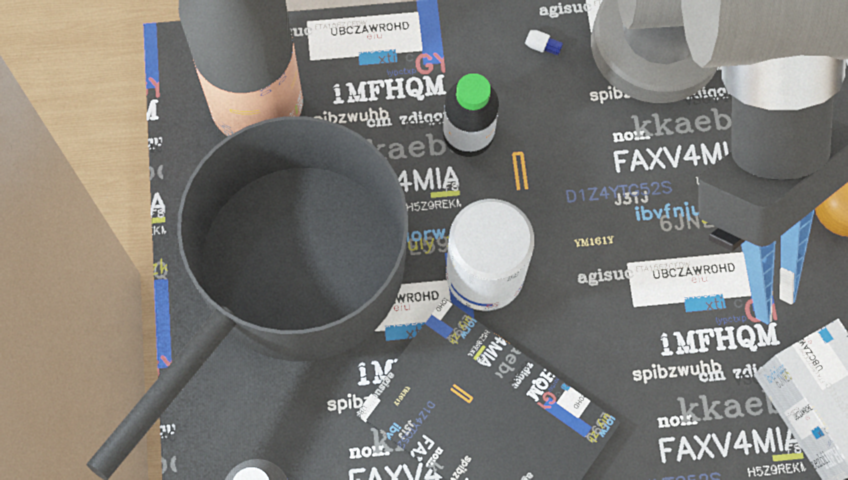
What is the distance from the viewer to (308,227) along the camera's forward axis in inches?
50.70

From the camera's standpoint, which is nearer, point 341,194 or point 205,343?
point 205,343

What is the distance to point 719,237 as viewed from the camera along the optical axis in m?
0.91

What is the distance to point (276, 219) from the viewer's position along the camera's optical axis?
1.29 m

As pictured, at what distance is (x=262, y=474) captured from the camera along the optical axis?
1088 millimetres

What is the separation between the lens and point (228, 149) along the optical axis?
1210 mm

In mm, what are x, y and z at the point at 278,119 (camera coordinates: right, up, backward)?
(-129, 107, -1202)

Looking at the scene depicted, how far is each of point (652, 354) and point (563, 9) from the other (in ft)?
1.20

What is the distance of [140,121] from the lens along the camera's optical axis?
2250mm

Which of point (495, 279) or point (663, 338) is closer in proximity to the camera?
point (495, 279)

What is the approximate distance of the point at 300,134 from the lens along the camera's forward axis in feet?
4.04

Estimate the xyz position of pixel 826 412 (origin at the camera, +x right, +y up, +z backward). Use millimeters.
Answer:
(346, -148, -1163)

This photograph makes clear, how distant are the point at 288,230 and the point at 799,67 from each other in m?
0.59

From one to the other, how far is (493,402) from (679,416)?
0.564ft

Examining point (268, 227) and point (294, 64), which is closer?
point (294, 64)

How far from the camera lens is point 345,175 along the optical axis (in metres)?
1.30

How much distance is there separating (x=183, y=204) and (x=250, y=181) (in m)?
0.13

